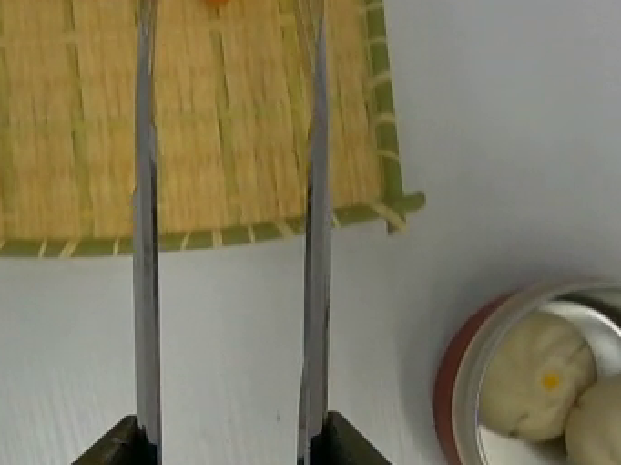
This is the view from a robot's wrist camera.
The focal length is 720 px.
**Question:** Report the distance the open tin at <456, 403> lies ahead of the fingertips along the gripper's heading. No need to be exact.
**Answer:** about 4 inches

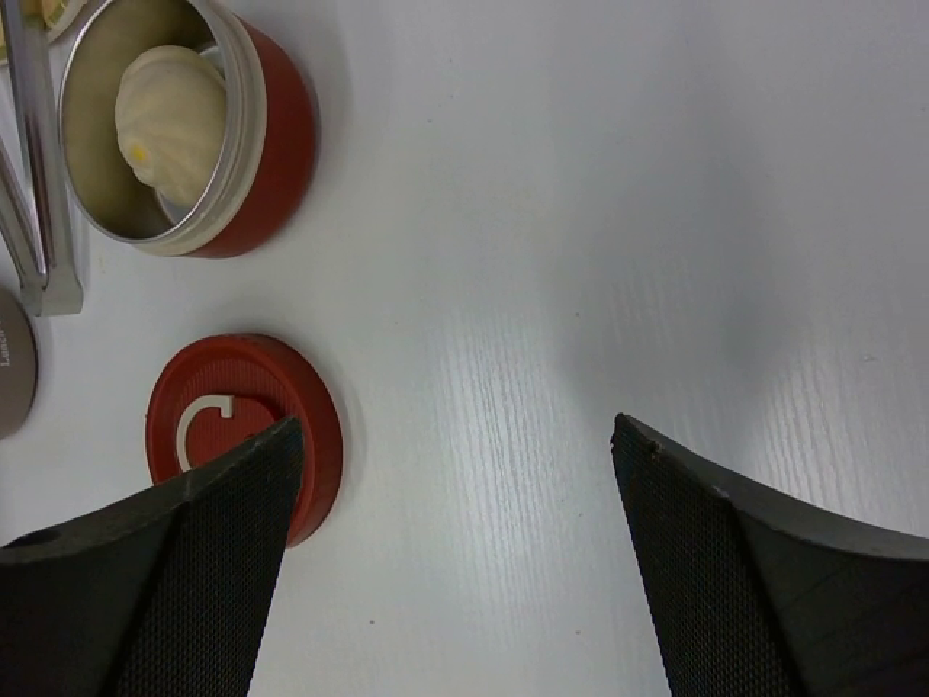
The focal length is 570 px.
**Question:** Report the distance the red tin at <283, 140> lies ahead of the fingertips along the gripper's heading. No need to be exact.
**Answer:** about 6 inches

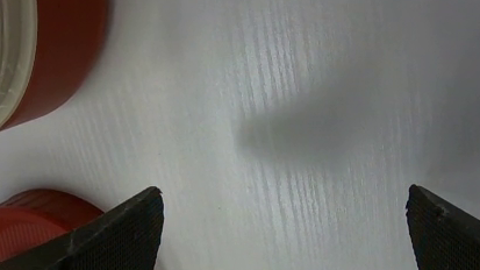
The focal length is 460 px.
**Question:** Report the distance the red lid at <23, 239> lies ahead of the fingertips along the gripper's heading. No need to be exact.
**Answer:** about 1 inch

